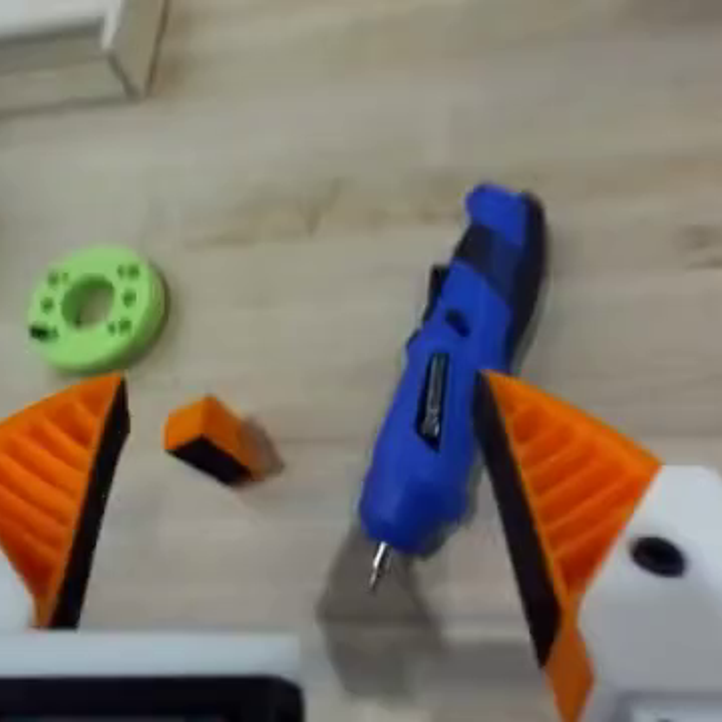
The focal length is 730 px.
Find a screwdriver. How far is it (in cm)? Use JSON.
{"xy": [452, 392], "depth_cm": 34.8}
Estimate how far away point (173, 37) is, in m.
0.570
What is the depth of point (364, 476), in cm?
38.7
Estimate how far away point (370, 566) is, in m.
0.369
